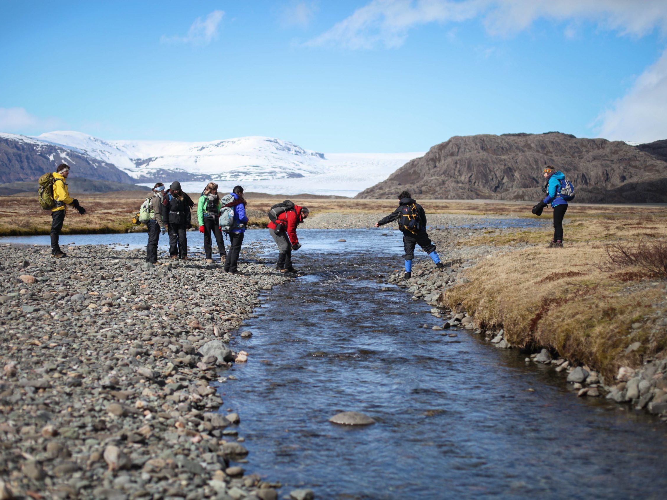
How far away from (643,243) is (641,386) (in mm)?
8181

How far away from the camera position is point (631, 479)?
21.0 ft

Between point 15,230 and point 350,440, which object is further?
point 15,230

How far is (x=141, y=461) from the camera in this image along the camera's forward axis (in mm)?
6433

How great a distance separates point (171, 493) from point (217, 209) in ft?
56.4

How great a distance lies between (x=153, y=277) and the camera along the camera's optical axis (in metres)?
18.4

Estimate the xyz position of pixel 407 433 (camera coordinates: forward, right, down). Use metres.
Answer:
(7.78, 1.01, 2.50)

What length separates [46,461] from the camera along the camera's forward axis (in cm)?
613

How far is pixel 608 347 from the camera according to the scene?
9.71m

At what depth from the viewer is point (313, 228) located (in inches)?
2330

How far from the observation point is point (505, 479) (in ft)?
21.4

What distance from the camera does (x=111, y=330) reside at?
11.4 m

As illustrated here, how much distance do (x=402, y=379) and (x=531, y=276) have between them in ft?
21.2

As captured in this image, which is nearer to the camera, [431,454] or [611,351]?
[431,454]

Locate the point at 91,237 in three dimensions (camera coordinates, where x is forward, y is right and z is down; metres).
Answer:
(41.81, -17.70, -0.88)

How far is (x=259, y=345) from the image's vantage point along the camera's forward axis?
1221cm

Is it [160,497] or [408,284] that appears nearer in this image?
[160,497]

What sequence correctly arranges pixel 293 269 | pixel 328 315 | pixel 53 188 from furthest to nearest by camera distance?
1. pixel 293 269
2. pixel 53 188
3. pixel 328 315

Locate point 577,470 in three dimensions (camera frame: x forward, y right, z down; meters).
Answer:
(6.64, 2.85, 2.57)

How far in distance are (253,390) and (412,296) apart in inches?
383

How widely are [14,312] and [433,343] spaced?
29.2 feet

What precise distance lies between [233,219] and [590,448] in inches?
599

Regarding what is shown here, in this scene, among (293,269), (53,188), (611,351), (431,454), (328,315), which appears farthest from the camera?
(293,269)
